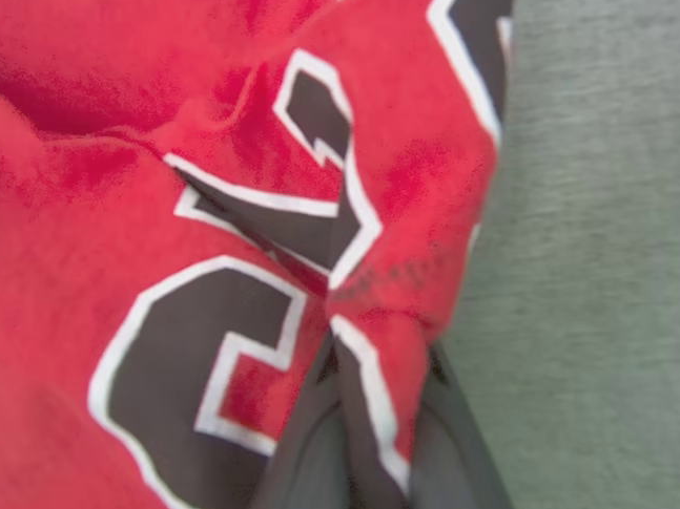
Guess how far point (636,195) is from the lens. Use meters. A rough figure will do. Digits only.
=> 0.11
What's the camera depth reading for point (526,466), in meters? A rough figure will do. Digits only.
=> 0.12
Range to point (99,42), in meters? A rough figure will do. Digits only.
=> 0.12
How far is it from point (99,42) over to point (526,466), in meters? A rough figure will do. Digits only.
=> 0.14
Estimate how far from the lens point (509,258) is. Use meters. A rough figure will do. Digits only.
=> 0.11
